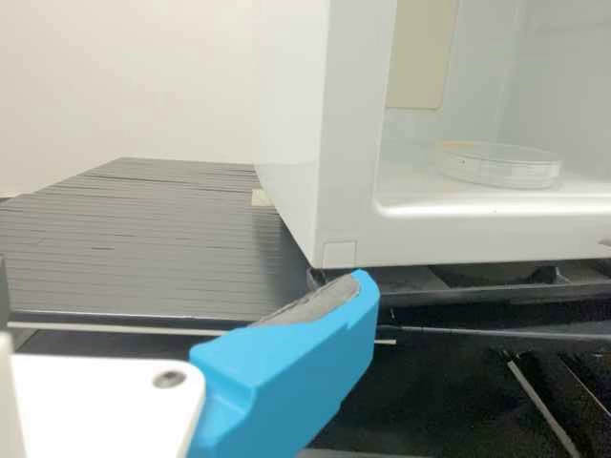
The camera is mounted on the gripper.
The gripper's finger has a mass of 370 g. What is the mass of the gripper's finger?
370 g
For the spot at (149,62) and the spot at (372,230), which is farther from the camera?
the spot at (149,62)
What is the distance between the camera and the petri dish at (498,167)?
0.312 m
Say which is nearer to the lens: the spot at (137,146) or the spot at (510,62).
the spot at (510,62)
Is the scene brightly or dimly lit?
Brightly lit
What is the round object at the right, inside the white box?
It is a shallow, clear round dish with a low rim.
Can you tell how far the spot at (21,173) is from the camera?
0.878 m
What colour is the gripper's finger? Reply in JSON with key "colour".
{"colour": "blue"}
